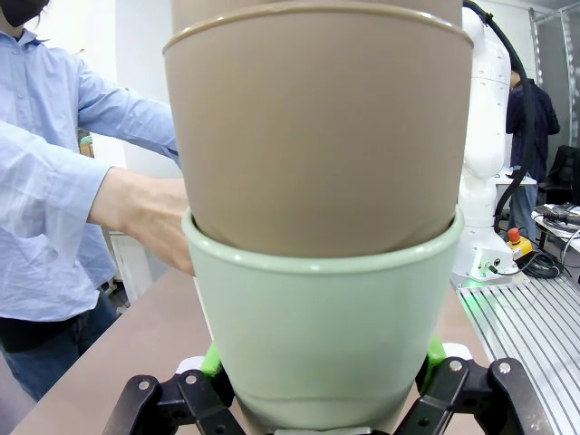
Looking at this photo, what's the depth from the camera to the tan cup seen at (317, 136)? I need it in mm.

approximately 52mm

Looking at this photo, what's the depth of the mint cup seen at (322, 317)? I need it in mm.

approximately 64mm

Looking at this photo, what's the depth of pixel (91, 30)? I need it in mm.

approximately 1517mm

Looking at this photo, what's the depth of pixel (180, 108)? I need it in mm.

approximately 61mm

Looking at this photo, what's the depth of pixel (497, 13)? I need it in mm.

approximately 2709mm

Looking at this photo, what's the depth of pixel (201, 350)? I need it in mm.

approximately 450mm

